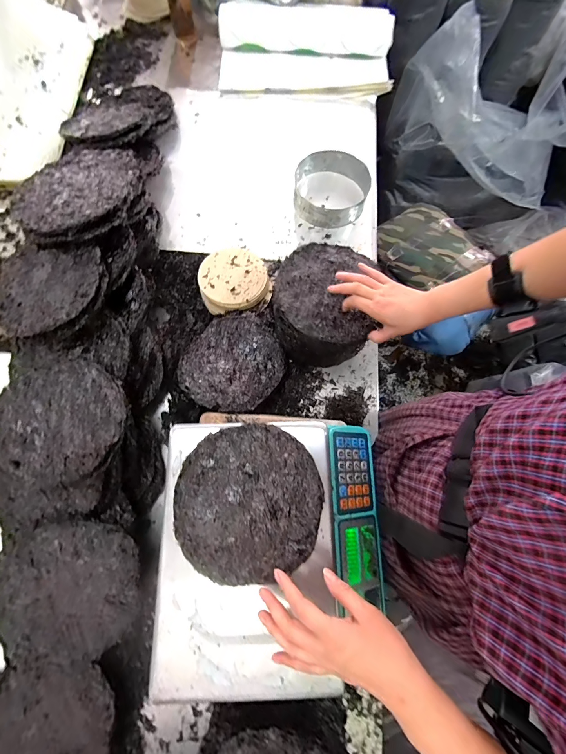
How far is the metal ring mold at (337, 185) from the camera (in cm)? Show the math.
Endpoints: (331, 150), (331, 229)
Real span ≈ 19.4 cm
Span in pixels = 229 − 150 = 79 px
Focal length ≈ 310 px
Distance from the camera = focal length × real span ÷ span in pixels = 310 × 19.4 ÷ 79 = 76.1 cm
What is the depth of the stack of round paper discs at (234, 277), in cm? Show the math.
Endpoints: (197, 281), (270, 281)
Real span ≈ 16.3 cm
Span in pixels = 270 − 197 = 73 px
Distance from the camera = focal length × real span ÷ span in pixels = 310 × 16.3 ÷ 73 = 69.2 cm
